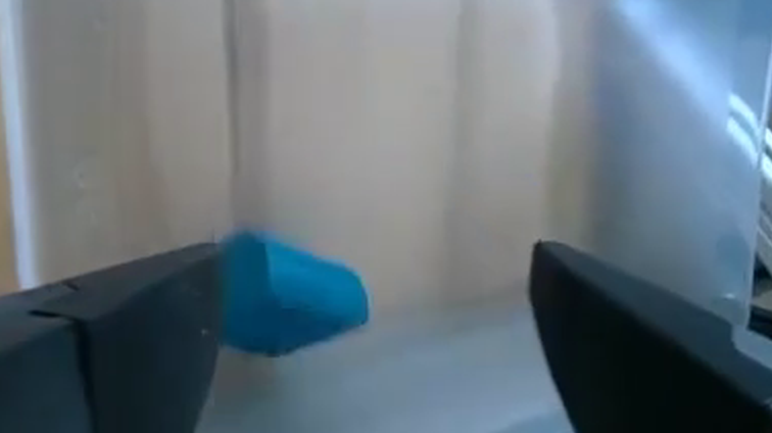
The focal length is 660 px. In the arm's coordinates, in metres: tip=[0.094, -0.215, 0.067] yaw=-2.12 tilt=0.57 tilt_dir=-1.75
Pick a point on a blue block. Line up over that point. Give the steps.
Blue block: pixel (288, 293)
Where the gripper would land: (207, 194)
Error right in the image ≈ 0.013 m
Error up in the image ≈ -0.023 m
Image right, in the arm's axes = (cos(yaw), sin(yaw)) = (cos(-2.12), sin(-2.12)) = (-0.522, -0.853)
Image up, in the arm's axes = (-sin(yaw), cos(yaw)) = (0.853, -0.522)
Move = error right × image right + error up × image up = 0.013 × (-0.522, -0.853) + (-0.023) × (0.853, -0.522) = (-0.026, 0.001) m
New position = tip + move = (0.094, -0.215) + (-0.026, 0.001) = (0.068, -0.214) m
Distance to move = √((-0.026)² + 0.001²) = 0.026 m
Lined up already (within 0.02 m)? 0.026 ≥ 0.02, so no
